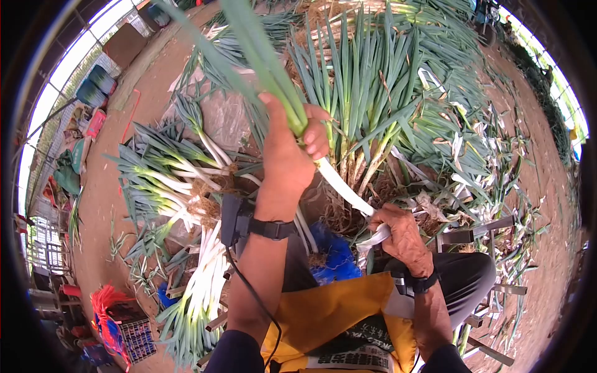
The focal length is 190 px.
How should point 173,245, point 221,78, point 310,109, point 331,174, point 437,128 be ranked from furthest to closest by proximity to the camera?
point 221,78 → point 173,245 → point 437,128 → point 331,174 → point 310,109

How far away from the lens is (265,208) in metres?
0.24

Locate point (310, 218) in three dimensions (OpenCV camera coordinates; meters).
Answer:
(0.036, 0.129, 0.798)

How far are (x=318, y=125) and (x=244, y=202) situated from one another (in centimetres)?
13.8

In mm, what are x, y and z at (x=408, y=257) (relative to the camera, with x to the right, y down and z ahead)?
(192, 126, 290)

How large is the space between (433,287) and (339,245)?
0.44 metres

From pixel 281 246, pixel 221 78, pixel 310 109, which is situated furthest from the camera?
pixel 221 78

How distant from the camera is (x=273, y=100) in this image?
209 mm

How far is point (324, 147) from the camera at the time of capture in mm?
254

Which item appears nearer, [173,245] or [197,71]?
[173,245]

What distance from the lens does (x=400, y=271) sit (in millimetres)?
318

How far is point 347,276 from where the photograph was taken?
645mm

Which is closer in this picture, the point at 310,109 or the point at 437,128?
the point at 310,109

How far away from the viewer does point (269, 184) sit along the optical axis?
23.0cm

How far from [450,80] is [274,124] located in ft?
3.02

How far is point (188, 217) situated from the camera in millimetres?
743

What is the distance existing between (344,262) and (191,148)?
3.007 ft

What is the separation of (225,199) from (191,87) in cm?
133.0

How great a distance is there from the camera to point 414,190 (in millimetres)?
753

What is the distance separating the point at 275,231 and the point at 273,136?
0.394ft

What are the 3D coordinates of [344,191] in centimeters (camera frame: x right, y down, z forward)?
(7.1, 0.6, 30.9)

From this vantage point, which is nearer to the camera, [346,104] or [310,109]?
[310,109]

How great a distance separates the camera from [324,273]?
0.70m
